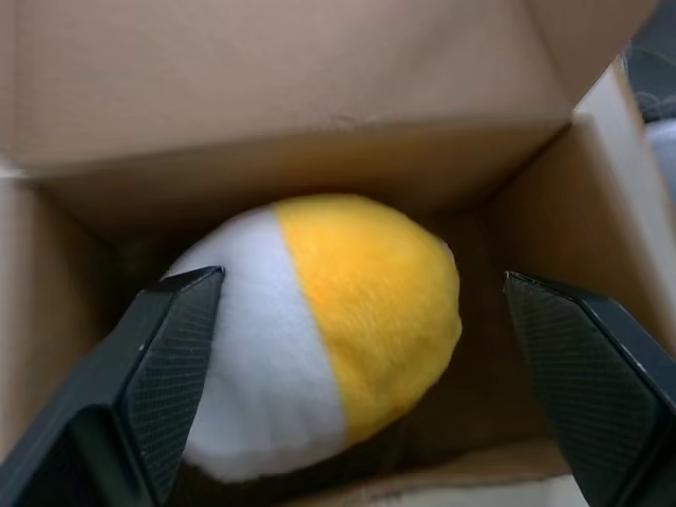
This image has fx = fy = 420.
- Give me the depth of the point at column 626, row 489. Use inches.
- 2.5 inches.
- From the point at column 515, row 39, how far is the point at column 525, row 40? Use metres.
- 0.003 metres.
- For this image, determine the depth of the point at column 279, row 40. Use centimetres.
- 10.3 centimetres.
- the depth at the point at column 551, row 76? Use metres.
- 0.114 metres.
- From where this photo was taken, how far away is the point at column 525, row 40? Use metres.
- 0.117 metres.
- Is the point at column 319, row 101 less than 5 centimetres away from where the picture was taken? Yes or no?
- No.
